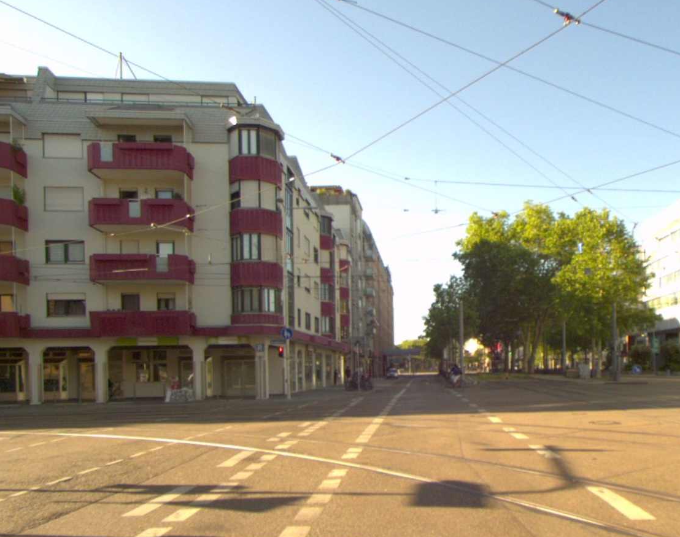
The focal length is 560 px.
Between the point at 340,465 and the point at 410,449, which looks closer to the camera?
the point at 340,465

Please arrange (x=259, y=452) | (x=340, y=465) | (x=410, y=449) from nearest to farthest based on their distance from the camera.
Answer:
(x=340, y=465)
(x=259, y=452)
(x=410, y=449)

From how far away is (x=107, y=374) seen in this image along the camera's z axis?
30.7 meters

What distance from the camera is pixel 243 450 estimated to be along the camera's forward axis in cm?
1134

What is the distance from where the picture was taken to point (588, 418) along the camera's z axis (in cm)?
1636

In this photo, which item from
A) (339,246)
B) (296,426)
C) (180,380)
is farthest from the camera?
(339,246)

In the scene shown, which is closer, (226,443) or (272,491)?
(272,491)

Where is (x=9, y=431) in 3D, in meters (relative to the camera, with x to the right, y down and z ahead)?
(-9.79, 5.01, 17.73)

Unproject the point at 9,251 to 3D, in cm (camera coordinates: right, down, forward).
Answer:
(-1902, -57, 3662)

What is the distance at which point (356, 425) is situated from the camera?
1530cm

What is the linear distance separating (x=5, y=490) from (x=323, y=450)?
16.8 ft

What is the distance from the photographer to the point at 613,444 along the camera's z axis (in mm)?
11175

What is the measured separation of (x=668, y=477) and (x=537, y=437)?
17.8 ft

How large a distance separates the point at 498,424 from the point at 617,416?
172 inches

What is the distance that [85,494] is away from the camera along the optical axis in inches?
316

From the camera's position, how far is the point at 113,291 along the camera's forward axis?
103 feet

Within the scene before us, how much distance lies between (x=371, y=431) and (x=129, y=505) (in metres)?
7.33

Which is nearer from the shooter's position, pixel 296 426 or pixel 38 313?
pixel 296 426

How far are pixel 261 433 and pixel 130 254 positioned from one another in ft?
66.1

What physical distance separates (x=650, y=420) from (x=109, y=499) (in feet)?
47.6

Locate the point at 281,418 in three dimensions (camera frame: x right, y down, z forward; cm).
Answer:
(-182, 494, 1811)

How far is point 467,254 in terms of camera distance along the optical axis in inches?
3097

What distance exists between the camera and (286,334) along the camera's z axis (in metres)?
29.7
